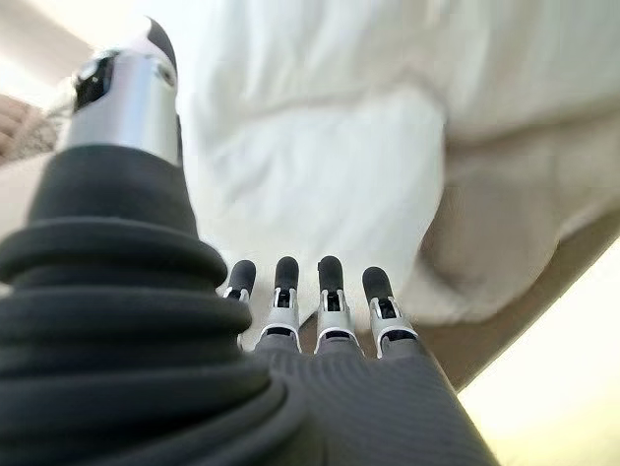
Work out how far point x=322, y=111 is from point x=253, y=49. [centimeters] 6 centimeters.
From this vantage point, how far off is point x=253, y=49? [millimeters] 180 millimeters.
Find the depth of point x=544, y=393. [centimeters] 44 centimeters.
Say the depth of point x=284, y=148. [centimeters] 20 centimeters.
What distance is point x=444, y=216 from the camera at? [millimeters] 374 millimeters.
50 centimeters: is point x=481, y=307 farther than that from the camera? No.
